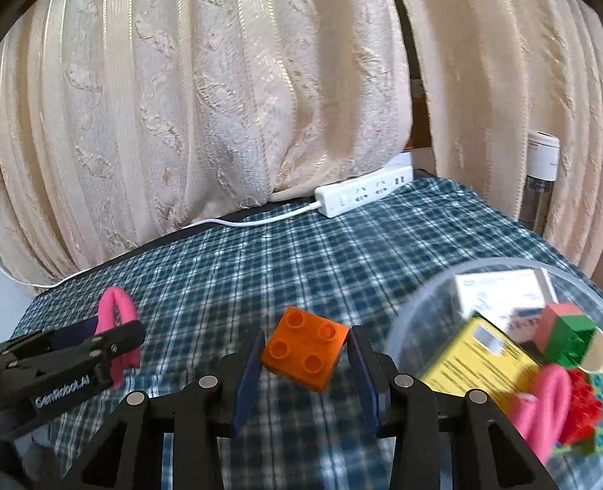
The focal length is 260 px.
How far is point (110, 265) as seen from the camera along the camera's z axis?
1.518 ft

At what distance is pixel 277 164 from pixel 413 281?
0.947 feet

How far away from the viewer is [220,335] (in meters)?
0.227

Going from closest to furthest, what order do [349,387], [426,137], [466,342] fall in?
1. [466,342]
2. [349,387]
3. [426,137]

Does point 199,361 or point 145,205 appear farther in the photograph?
point 145,205

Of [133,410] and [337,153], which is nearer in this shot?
[133,410]

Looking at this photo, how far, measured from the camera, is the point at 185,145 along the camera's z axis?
40.0 cm

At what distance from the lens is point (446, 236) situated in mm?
281

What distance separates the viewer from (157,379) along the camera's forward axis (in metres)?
0.189

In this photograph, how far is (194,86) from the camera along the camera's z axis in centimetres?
29.2

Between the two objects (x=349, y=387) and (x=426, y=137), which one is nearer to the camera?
(x=349, y=387)

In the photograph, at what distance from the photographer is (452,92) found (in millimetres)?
385

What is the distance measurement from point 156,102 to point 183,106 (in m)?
0.056

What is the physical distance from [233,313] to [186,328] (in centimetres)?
5.6

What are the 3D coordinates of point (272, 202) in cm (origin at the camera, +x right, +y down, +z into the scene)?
(-5.4, -7.8, 46.6)

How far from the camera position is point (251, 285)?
0.934ft

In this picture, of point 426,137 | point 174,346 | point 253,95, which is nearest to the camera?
point 174,346

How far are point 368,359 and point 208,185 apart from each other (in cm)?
41.1

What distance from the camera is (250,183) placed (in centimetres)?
41.1

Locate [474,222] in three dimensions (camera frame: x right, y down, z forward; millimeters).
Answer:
(236, -37, 293)

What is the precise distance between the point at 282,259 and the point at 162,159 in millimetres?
307

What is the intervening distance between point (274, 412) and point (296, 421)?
0.058 ft

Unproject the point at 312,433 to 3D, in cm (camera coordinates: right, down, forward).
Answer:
(0.6, 12.1, 13.2)
